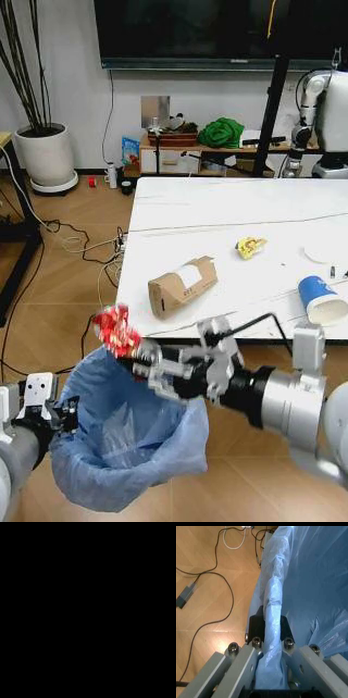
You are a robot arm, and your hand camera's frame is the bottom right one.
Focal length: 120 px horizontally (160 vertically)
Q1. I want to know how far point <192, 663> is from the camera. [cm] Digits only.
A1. 76.3

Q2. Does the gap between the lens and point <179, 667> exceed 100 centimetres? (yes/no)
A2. no

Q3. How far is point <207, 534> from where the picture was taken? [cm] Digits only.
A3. 102.1

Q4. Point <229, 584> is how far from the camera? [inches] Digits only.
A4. 37.4

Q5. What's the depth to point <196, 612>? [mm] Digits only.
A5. 843

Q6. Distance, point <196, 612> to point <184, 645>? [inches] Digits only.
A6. 7.5

